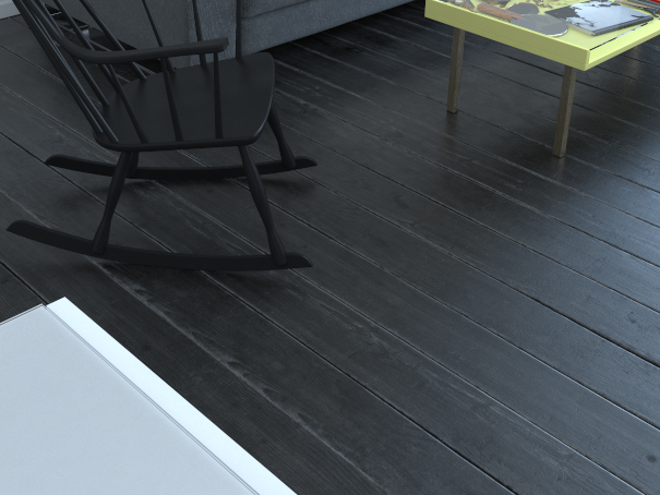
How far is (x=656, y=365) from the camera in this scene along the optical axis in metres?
2.19

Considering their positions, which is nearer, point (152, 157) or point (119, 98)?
point (119, 98)

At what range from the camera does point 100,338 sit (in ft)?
3.53

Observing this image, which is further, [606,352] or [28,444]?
[28,444]

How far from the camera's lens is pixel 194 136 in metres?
2.25

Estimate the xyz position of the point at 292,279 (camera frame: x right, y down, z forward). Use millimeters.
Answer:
(-92, 77, 2421)

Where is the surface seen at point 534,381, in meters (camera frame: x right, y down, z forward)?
(0.44, 0.28, 2.13)

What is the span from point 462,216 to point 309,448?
3.13 ft

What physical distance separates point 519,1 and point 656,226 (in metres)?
8.92

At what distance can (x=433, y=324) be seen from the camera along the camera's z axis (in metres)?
2.29

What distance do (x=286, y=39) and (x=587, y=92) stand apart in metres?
1.11

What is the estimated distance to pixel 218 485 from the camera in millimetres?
9713

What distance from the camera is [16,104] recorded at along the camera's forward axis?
3217 millimetres

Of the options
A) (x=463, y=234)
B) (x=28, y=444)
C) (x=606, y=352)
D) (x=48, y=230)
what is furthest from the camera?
(x=28, y=444)

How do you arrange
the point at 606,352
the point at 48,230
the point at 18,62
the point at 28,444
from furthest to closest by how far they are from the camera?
1. the point at 28,444
2. the point at 18,62
3. the point at 48,230
4. the point at 606,352

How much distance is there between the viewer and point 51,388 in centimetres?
1008

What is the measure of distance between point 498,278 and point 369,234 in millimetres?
367

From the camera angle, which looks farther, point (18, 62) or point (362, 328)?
point (18, 62)

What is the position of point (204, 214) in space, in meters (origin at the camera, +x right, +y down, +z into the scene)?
(-0.35, -0.09, 2.67)

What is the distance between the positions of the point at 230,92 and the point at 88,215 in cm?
55

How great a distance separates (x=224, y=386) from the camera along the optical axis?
2.10 m

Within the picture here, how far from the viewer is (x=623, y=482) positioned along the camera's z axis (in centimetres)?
191

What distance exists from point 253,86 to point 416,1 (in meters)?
1.95
